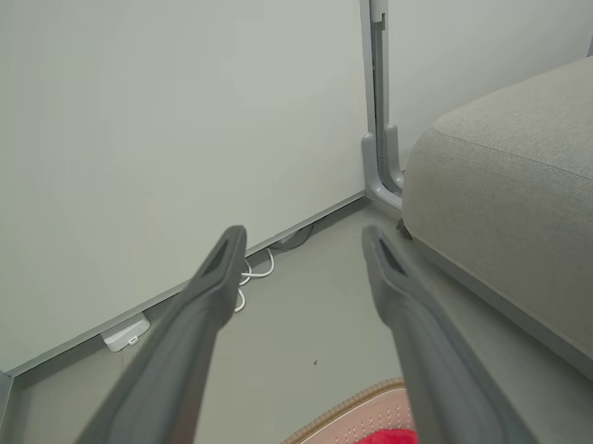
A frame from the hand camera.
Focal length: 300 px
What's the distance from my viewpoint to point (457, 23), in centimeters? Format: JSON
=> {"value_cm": 72}
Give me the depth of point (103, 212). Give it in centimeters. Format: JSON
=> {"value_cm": 56}
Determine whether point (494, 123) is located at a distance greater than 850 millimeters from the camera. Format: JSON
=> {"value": false}
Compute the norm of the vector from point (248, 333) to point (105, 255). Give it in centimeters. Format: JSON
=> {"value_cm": 32}
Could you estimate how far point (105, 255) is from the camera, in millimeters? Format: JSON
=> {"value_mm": 599}
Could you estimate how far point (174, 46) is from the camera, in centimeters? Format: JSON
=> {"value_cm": 49}
